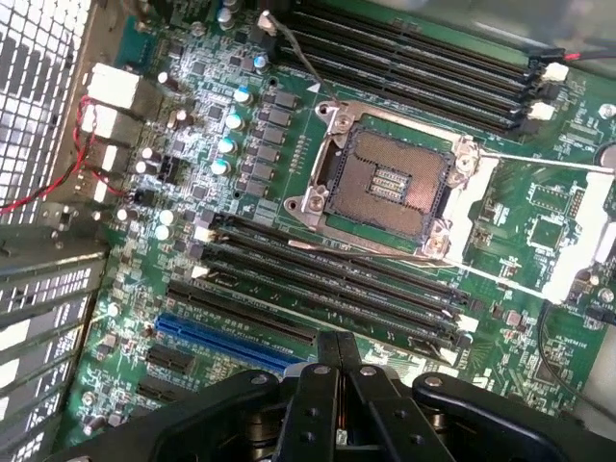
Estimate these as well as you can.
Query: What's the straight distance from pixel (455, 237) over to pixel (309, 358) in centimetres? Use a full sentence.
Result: The Euclidean distance from pixel (455, 237) to pixel (309, 358) measures 10.7 cm.
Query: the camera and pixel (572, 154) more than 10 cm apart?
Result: Yes
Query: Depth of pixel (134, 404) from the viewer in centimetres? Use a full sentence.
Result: From the viewpoint of this photo, pixel (134, 404) is 22.7 cm away.
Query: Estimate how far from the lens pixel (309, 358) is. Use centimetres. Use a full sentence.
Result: The estimated depth of pixel (309, 358) from the camera is 22.0 cm.
